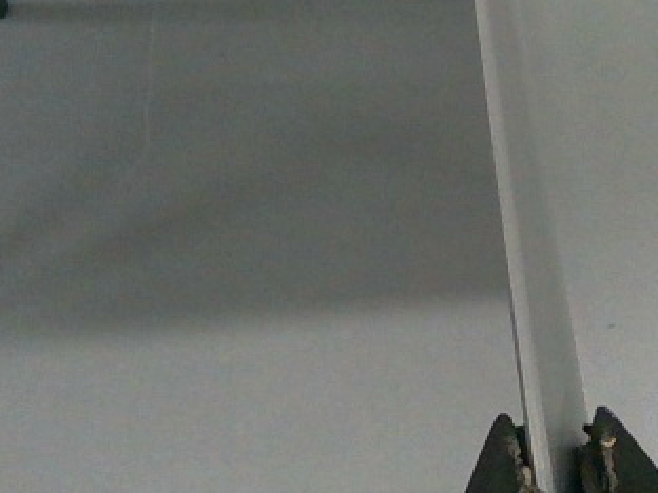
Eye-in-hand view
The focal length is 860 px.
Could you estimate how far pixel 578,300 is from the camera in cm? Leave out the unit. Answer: 11.2
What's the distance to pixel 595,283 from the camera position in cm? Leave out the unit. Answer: 11.3
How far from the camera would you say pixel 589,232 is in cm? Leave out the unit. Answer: 11.9
